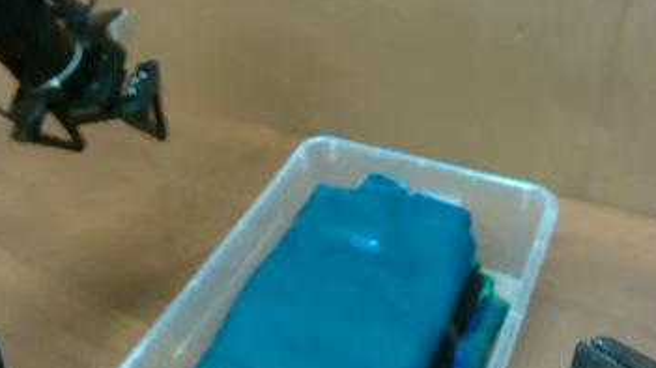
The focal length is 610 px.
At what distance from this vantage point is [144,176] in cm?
90.4

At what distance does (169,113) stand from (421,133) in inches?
17.64

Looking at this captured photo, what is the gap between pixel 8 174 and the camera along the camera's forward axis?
0.953 metres

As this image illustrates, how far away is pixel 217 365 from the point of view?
0.511 meters

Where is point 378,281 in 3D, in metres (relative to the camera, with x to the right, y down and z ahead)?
(0.043, 0.085, 0.547)

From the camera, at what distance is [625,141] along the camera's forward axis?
704 millimetres

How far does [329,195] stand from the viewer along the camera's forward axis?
627 mm

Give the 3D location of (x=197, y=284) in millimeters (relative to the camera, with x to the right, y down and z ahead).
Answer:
(-122, 92, 559)

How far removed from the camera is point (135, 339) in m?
0.686

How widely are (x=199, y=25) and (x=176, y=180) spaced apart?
0.236 m

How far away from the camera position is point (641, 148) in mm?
700

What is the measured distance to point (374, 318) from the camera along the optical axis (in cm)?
51.5

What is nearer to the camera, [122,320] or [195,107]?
[122,320]

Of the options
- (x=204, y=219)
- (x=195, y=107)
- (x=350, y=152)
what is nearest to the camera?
(x=350, y=152)

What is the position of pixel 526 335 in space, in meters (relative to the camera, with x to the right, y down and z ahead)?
(0.199, 0.152, 0.639)

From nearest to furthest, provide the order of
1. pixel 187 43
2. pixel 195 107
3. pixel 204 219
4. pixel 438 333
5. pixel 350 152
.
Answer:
pixel 438 333 → pixel 350 152 → pixel 204 219 → pixel 187 43 → pixel 195 107

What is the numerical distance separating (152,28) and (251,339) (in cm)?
60.7

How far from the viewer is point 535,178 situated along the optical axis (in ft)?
2.588

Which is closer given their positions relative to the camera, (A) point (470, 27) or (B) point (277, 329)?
(B) point (277, 329)

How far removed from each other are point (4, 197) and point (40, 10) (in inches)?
22.34

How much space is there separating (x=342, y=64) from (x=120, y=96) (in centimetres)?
38.0

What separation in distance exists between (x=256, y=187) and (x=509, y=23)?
0.395m

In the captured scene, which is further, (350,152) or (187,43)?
(187,43)
